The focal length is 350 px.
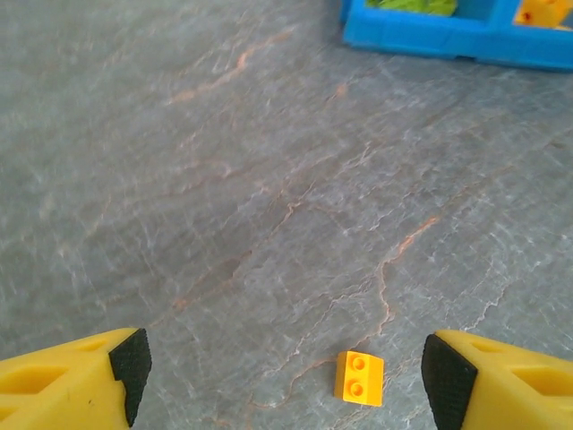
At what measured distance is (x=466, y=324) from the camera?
0.286 m

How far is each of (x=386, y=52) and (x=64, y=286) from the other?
0.405 m

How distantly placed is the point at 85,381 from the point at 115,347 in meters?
0.012

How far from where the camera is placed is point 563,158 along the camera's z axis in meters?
0.366

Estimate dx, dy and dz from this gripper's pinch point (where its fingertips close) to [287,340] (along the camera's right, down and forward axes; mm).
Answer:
(3, 61, 176)

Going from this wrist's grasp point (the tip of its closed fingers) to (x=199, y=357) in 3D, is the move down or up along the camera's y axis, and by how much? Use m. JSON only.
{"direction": "down", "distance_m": 0.070}

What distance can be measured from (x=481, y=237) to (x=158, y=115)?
328mm

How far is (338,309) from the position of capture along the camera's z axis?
283 mm

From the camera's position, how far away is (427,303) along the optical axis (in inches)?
11.46

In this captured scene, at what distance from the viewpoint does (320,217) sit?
315mm

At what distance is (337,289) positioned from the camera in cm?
28.9

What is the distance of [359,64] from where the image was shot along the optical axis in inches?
15.66

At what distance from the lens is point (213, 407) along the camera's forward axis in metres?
0.248

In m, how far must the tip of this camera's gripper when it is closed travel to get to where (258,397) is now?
0.186

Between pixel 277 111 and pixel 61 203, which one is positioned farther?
pixel 277 111

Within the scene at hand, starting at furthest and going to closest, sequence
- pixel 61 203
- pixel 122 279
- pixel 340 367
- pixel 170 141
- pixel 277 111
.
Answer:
1. pixel 277 111
2. pixel 170 141
3. pixel 61 203
4. pixel 122 279
5. pixel 340 367

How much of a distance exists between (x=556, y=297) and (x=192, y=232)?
31.9cm

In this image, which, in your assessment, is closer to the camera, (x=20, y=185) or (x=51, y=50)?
(x=20, y=185)

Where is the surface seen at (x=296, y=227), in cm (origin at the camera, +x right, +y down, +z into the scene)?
(1.3, 1.0, 30.9)

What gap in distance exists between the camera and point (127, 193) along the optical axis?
30.9 cm

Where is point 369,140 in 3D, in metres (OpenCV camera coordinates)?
(0.088, -0.076, 0.355)

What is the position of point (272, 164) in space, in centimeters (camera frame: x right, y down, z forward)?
(-0.9, -4.9, 33.4)

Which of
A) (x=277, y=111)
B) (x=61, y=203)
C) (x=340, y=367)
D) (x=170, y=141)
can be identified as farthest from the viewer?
(x=277, y=111)

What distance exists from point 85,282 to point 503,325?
0.340 meters

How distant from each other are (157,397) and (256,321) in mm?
87

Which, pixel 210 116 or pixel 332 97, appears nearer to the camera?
pixel 210 116

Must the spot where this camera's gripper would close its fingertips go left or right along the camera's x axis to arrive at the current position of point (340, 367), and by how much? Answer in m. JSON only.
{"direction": "right", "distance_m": 0.040}
